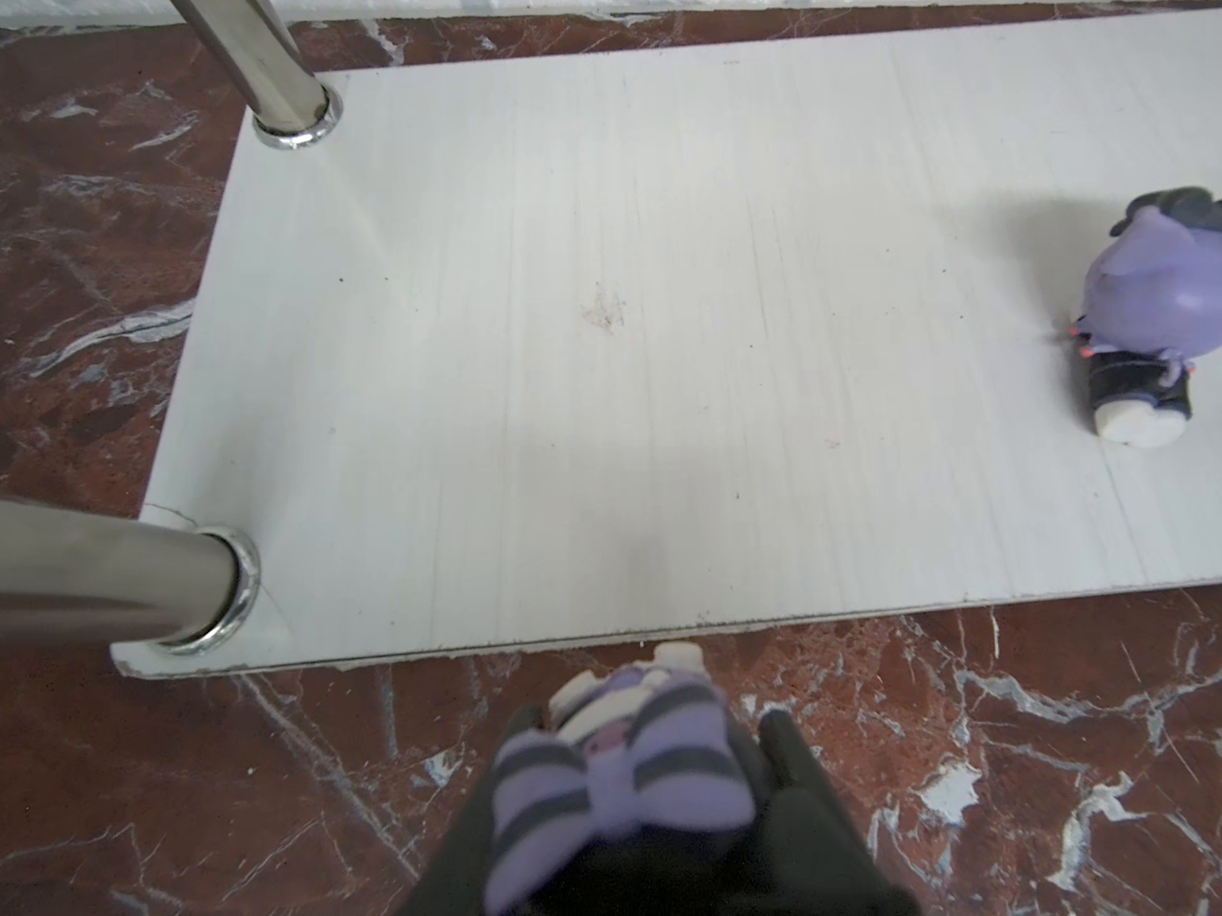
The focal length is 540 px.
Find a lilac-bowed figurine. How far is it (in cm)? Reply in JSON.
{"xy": [1177, 286], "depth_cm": 12.9}
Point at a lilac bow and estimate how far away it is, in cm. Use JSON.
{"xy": [668, 782], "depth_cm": 5.8}
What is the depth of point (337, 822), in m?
0.18
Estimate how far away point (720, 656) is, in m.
0.19
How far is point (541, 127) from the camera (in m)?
0.19
